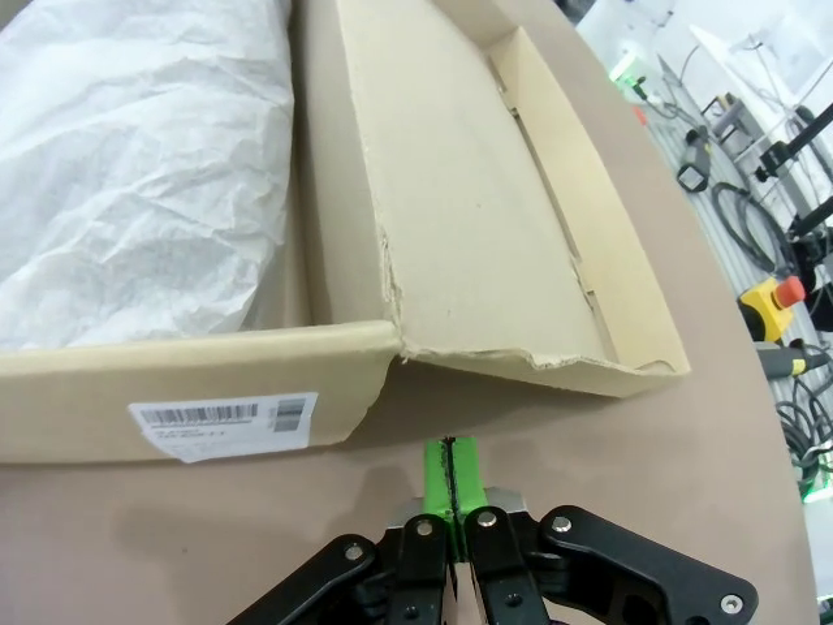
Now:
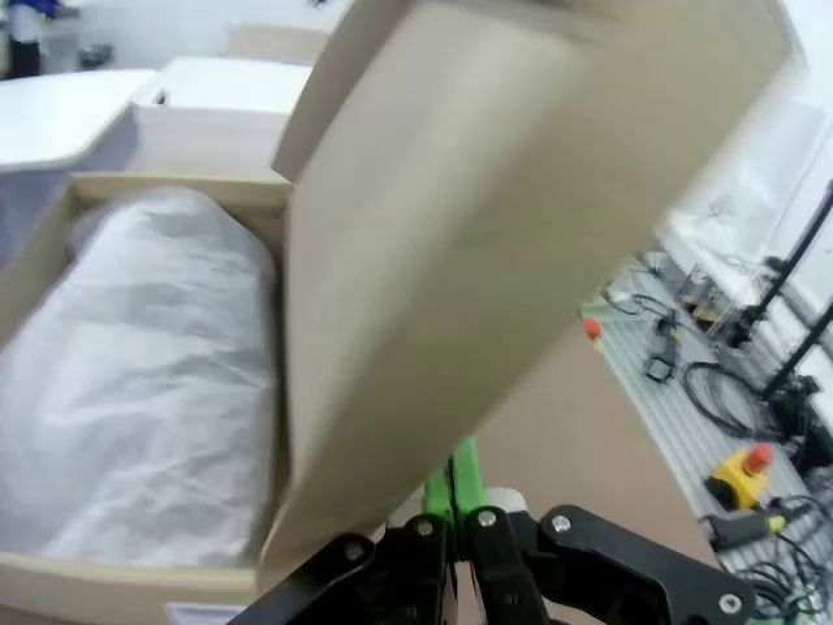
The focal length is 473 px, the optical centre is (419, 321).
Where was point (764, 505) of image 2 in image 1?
[786, 343]
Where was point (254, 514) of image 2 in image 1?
[264, 257]
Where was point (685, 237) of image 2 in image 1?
[720, 61]
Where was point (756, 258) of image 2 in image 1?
[794, 100]
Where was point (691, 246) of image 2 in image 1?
[727, 71]
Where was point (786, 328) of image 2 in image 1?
[815, 177]
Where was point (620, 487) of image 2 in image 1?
[676, 280]
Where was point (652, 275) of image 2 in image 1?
[682, 89]
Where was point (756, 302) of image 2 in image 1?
[790, 142]
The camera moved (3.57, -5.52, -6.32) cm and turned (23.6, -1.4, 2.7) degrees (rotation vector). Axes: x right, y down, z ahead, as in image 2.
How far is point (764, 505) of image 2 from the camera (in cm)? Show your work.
In image 1: (786, 343)
Lens distortion: too large to triangulate
Depth ~ 54.5 cm
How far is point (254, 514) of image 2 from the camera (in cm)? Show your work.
In image 1: (264, 257)
Lens distortion: too large to triangulate
Depth ~ 22.4 cm
